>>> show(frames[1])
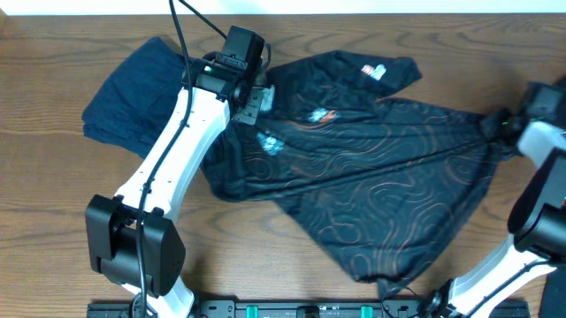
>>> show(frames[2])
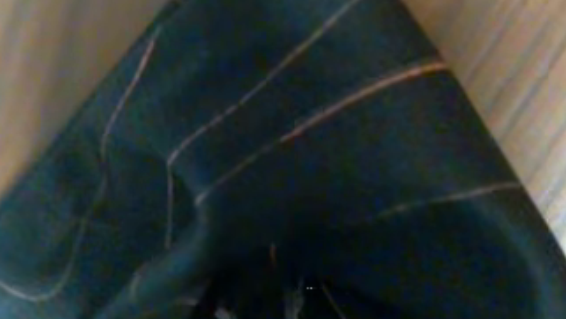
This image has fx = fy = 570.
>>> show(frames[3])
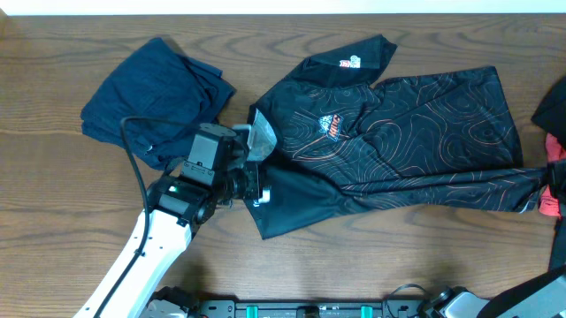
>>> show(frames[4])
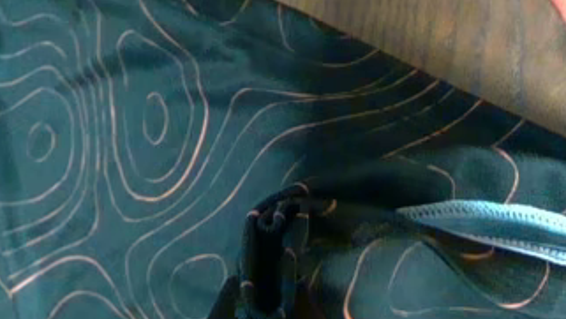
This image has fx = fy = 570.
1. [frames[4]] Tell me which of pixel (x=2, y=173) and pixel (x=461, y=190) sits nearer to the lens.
pixel (x=461, y=190)
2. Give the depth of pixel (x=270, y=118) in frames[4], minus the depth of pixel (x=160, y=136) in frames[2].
0.14 m
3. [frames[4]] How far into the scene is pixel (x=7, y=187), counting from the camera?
0.35 m
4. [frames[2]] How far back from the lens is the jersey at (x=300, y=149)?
0.09 m
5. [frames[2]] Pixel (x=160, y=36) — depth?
0.09 m
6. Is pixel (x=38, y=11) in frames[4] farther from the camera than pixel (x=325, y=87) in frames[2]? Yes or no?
yes
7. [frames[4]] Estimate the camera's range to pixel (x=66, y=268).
0.33 m
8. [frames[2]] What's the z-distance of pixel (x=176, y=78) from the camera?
0.10 m
